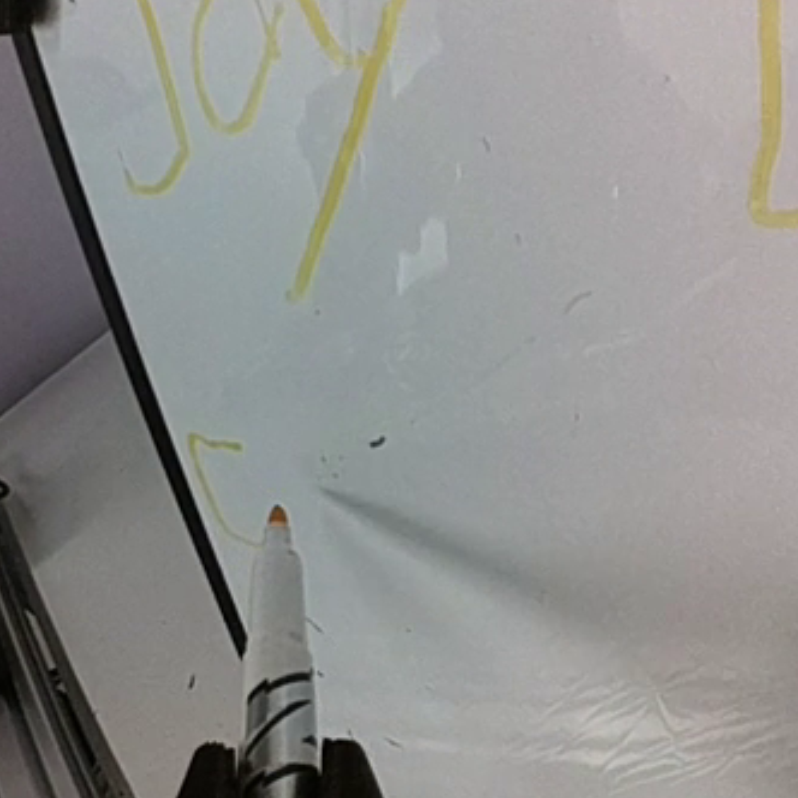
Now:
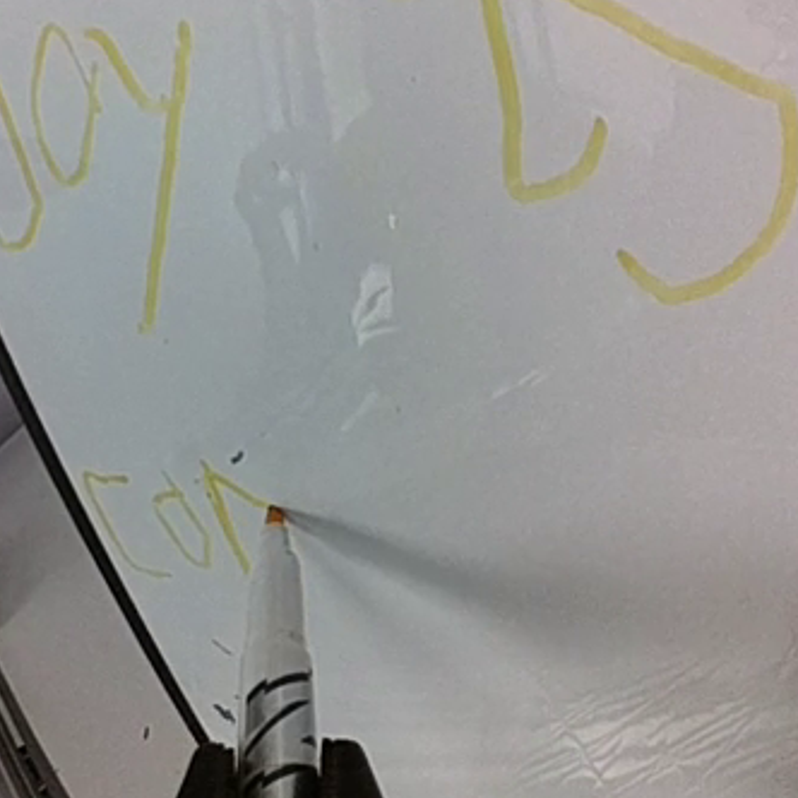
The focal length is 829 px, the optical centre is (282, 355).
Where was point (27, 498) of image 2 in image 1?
[81, 427]
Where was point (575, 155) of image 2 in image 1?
out of view
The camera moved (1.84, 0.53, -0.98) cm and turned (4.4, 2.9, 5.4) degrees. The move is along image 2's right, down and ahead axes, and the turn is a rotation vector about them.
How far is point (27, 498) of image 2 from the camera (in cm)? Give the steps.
Same point in image 1: (81, 427)
Lens distortion: too large to triangulate
Depth ~ 55.1 cm
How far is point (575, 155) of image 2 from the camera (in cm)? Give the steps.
Same point in image 1: out of view, so can't triangulate
Depth ~ 8.4 cm
